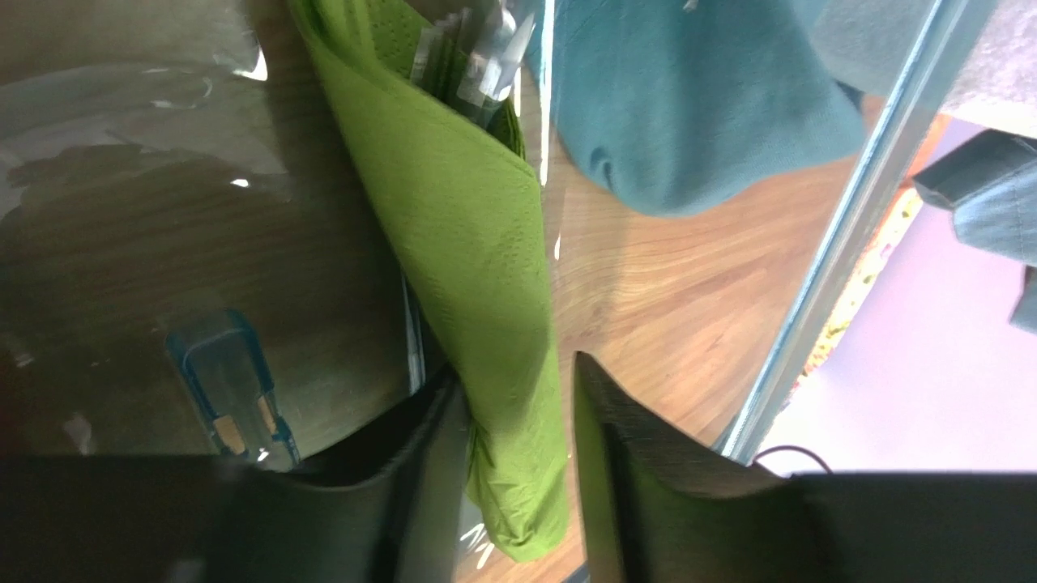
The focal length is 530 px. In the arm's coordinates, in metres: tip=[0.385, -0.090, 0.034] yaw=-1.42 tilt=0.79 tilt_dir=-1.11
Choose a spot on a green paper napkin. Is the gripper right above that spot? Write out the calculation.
Green paper napkin: at (451, 187)
Where the gripper would land: (523, 363)
Offset right in the picture ≈ -0.018 m
Offset up in the picture ≈ 0.060 m
Picture right, in the arm's axes = (cos(yaw), sin(yaw)) = (cos(-1.42), sin(-1.42)) = (0.150, -0.989)
Picture up, in the arm's axes = (-sin(yaw), cos(yaw)) = (0.989, 0.150)
Move = offset right × picture right + offset up × picture up = -0.018 × (0.150, -0.989) + 0.060 × (0.989, 0.150) = (0.057, 0.027) m
New position = tip + move = (0.385, -0.090) + (0.057, 0.027) = (0.442, -0.063) m
Length of the move = √(0.057² + 0.027²) = 0.063 m
Lined up (within 0.02 m)? 0.063 ≥ 0.02, so no
